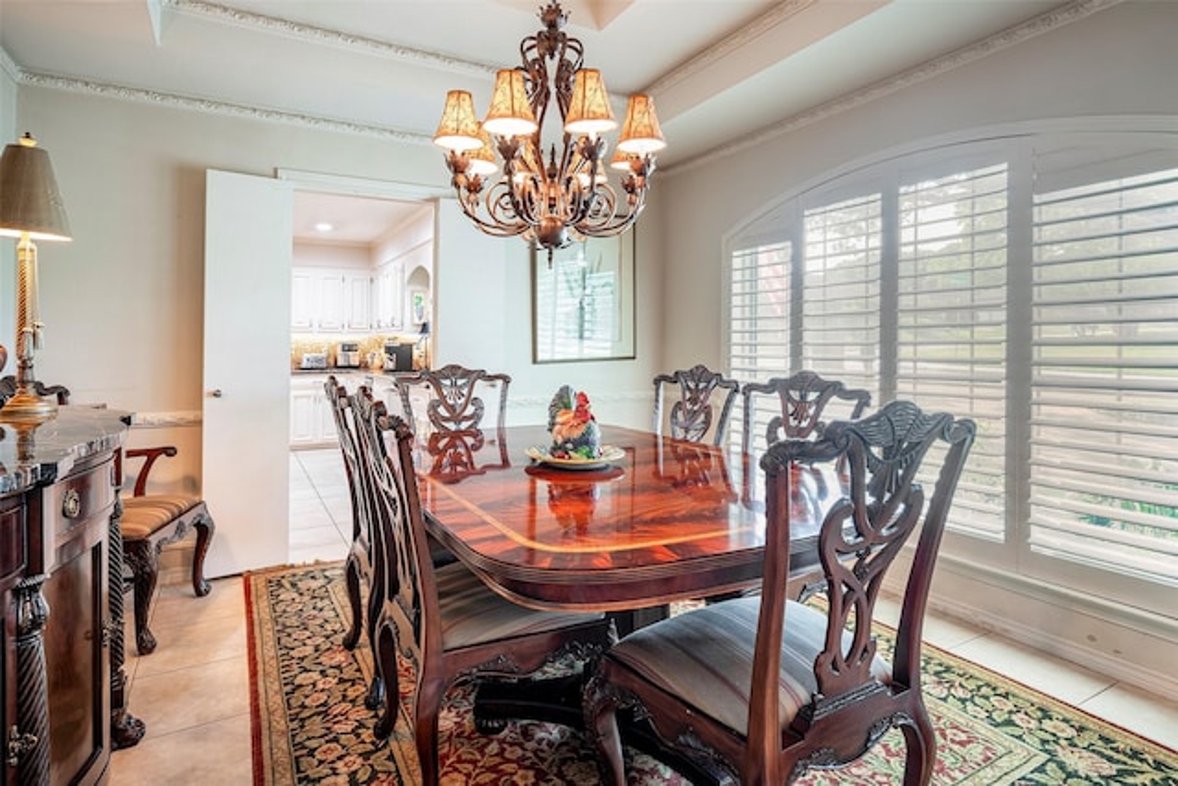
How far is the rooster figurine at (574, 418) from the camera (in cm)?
221.3
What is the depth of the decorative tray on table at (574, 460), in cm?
218.8
